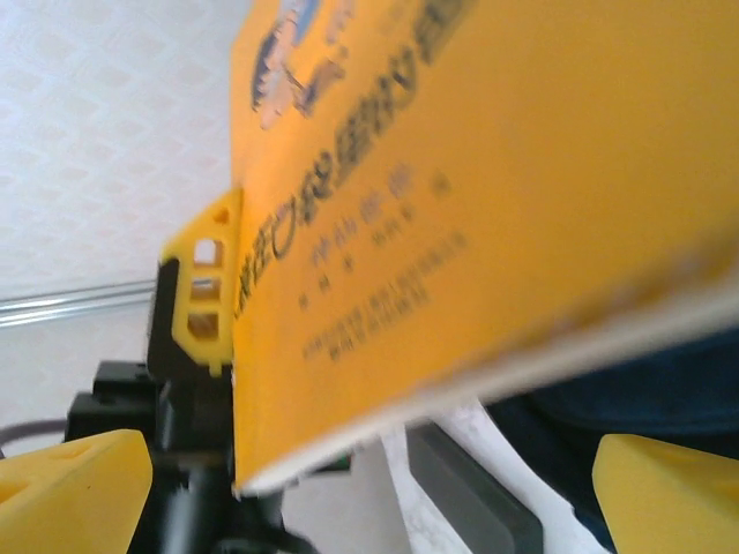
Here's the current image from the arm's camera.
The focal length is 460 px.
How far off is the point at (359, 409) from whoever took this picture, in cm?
It's roughly 8.3 cm from the lens.
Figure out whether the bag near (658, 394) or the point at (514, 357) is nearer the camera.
The point at (514, 357) sits closer.
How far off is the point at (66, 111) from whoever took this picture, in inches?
I'd estimate 16.7 in.
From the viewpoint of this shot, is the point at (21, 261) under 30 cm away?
No
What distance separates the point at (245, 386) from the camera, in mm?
Approximately 128 mm.
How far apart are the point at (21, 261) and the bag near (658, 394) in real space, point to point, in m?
Best guess: 0.714 m.
